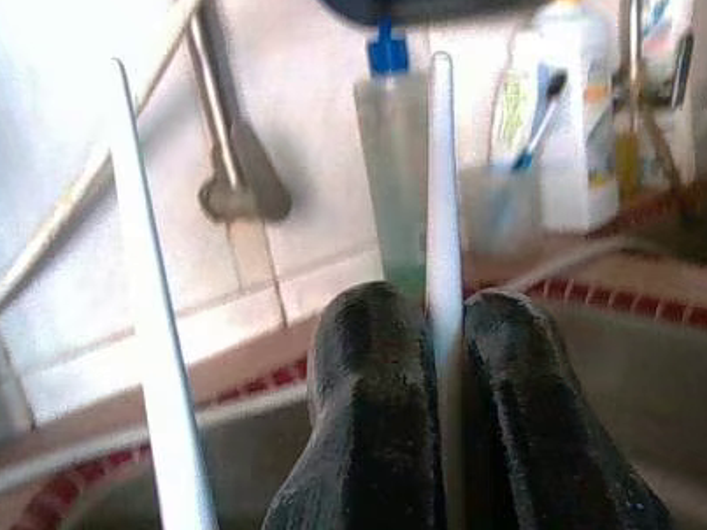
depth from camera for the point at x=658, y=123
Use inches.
The point at x=658, y=123 sits about 28.3 inches away.
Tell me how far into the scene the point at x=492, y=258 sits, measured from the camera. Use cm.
That's 61.7 centimetres.
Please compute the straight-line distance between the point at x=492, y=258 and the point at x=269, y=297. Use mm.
About 202 millimetres, straight-line.
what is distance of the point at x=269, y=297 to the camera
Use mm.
Around 549 millimetres.
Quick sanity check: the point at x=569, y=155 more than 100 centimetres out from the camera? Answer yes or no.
No.
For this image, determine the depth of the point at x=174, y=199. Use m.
0.494 metres from the camera.
